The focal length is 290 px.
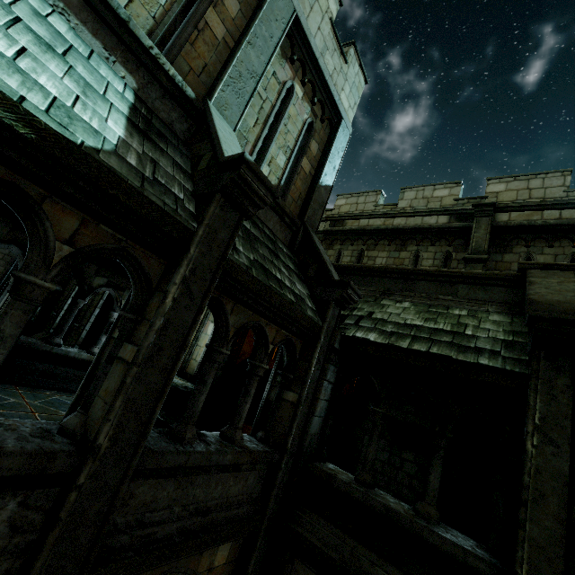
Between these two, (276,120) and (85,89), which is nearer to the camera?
(85,89)

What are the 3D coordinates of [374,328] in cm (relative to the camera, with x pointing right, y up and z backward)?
(175, -82, -579)

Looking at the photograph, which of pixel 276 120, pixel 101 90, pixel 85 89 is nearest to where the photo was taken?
pixel 85 89

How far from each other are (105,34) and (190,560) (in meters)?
6.85

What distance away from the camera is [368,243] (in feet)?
39.6

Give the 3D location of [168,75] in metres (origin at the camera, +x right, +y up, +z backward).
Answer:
(-1.70, 3.03, -4.11)

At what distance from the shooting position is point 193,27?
446cm

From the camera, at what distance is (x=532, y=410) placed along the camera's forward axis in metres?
3.73

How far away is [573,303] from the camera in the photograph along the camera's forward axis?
14.3ft

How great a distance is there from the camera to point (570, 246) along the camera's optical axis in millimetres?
8328

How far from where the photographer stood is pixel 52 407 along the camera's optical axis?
5.96 metres

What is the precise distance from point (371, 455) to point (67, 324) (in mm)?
7670

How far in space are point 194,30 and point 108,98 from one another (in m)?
2.51

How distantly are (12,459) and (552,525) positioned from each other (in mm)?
5389

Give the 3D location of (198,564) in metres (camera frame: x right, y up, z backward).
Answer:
(-1.23, -3.80, -3.94)

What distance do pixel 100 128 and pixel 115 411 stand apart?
2.60 metres

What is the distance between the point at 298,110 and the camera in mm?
6754

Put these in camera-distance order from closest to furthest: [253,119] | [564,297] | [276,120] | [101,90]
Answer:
[101,90]
[564,297]
[253,119]
[276,120]

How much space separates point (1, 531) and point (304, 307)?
13.6 feet

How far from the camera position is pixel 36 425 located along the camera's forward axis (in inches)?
108

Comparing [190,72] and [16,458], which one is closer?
[16,458]

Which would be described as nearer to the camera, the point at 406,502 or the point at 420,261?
the point at 406,502

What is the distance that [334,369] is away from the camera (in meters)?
5.78
